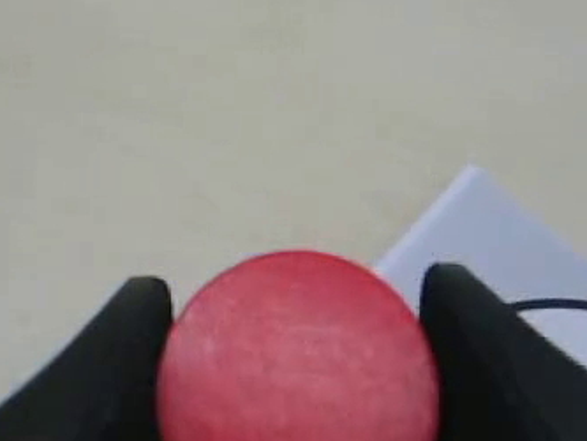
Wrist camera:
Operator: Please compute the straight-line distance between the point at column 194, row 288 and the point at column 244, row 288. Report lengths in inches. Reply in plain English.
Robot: Looks like 4.4 in.
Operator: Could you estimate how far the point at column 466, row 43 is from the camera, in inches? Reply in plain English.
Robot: 9.8 in, roughly.
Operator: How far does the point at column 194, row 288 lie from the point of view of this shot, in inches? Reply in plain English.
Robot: About 8.5 in.
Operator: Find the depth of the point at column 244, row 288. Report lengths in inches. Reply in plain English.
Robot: It's roughly 4.2 in from the lens.
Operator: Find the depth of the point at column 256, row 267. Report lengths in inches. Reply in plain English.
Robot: Roughly 4.3 in from the viewpoint.
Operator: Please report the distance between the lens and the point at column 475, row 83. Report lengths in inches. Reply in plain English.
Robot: The depth is 9.5 in.
